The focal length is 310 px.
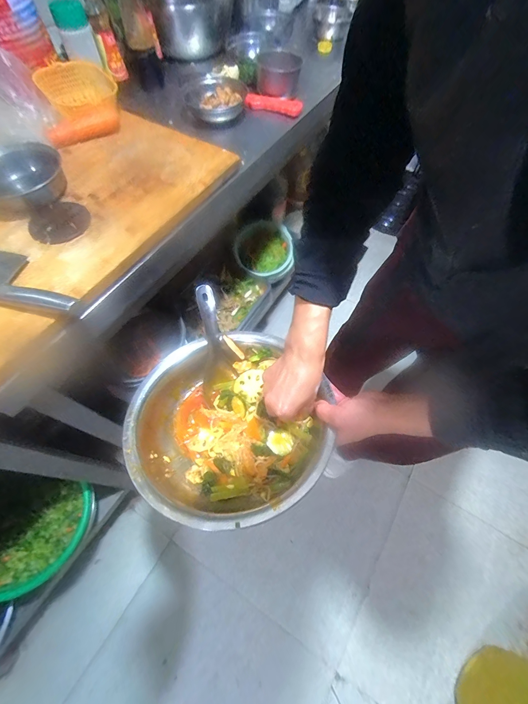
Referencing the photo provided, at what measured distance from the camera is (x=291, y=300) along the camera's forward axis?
145.5 centimetres

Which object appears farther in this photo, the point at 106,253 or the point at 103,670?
the point at 103,670

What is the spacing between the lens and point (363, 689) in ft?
2.80

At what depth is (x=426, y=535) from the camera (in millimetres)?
1032

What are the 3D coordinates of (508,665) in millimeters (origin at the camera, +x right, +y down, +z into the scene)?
(645, 828, 806)

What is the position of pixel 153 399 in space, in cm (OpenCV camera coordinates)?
(-16.6, 7.2, 46.1)

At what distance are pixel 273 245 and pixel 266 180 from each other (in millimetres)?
493

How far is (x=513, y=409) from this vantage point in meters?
0.29

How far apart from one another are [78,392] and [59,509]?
332 millimetres

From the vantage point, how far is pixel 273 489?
0.40m

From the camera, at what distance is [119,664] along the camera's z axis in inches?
35.00

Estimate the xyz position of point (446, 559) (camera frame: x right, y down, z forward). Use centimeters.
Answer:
(59.5, 67.9, 99.7)

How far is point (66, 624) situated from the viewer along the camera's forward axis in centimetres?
91.9

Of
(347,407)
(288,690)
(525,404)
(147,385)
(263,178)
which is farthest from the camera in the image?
(288,690)

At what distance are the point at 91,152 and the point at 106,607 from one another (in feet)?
4.06

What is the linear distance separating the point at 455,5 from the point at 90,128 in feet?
2.18

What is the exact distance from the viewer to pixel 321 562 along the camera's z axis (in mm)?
1006

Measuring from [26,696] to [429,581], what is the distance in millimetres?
1219

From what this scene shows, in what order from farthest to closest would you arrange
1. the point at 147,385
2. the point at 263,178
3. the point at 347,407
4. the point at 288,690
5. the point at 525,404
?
the point at 288,690
the point at 263,178
the point at 147,385
the point at 347,407
the point at 525,404

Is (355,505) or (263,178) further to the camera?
(355,505)

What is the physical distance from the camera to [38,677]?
86.9cm

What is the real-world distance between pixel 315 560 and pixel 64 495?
78.7 cm

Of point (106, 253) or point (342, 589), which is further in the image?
point (342, 589)
